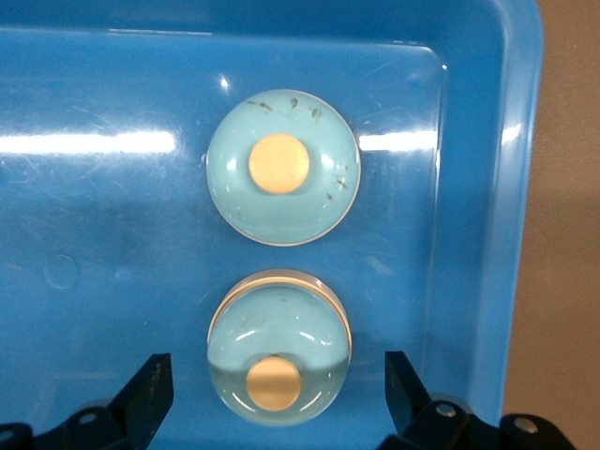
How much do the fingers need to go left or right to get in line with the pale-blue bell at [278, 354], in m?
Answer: right 0.002
